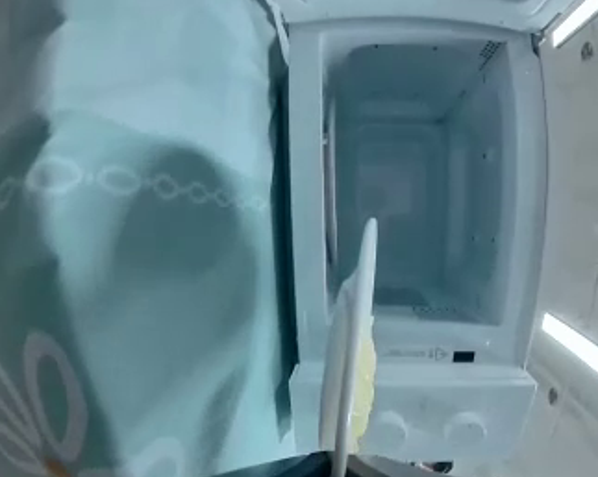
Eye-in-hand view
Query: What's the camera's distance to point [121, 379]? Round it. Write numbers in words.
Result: Nine centimetres.
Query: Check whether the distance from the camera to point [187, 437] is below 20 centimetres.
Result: Yes.
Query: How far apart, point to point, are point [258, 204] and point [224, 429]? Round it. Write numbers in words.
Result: Seventeen centimetres.
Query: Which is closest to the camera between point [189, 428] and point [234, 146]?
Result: Point [189, 428].
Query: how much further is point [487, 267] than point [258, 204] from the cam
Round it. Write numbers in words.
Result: Four centimetres.
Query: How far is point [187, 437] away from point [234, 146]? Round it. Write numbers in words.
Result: Eighteen centimetres.
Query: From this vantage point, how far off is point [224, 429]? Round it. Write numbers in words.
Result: Fifteen centimetres.
